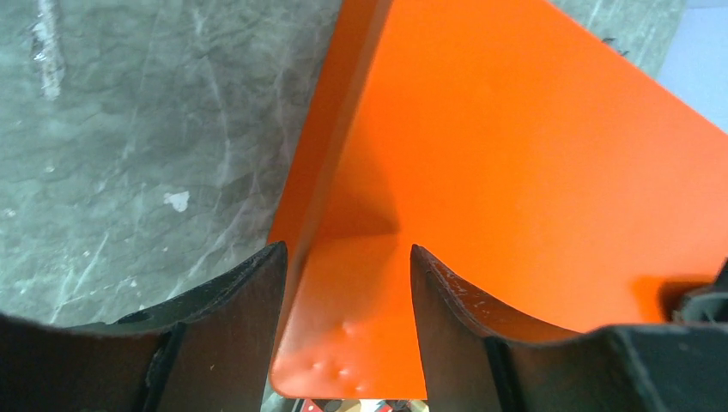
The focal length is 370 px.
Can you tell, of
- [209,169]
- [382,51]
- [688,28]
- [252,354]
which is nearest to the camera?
[252,354]

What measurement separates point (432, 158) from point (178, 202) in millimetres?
128

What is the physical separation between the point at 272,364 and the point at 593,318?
19.7cm

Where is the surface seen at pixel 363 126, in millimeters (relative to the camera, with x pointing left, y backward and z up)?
(0, -143, 31)

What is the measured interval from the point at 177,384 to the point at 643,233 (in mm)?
261

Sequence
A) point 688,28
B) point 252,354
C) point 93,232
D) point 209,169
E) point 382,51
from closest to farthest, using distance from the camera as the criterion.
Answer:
point 252,354, point 382,51, point 93,232, point 209,169, point 688,28

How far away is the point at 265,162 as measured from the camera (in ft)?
0.698

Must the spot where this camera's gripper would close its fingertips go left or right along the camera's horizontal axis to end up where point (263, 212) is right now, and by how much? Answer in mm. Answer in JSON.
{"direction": "left", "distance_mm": 54}

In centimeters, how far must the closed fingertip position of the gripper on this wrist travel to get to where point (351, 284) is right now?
1.8

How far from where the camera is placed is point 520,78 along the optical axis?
6.45 inches

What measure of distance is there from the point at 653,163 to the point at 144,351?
258 millimetres

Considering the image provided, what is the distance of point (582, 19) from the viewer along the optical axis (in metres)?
0.396

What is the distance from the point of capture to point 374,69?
5.47 inches

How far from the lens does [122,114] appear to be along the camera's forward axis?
159 mm

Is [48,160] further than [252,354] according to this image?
Yes

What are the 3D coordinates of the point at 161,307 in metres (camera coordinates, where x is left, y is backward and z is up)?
(0.045, -0.083, -0.022)

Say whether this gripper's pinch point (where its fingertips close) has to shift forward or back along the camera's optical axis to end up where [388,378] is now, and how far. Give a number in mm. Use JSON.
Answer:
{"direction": "forward", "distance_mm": 29}

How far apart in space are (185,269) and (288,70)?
123 mm

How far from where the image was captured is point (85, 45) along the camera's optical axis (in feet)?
0.471

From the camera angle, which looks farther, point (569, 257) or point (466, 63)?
point (569, 257)

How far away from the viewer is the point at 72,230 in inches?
6.39

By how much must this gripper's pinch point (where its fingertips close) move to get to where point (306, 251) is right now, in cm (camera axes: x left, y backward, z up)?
(1.6, 0.1, 0.0)

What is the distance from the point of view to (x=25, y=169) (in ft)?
0.475

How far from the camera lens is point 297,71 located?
20.6 centimetres

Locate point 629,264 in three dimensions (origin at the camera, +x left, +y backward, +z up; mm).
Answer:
(-166, -228, -35)

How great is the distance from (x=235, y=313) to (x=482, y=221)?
4.96 inches

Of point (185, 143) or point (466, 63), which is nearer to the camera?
point (466, 63)
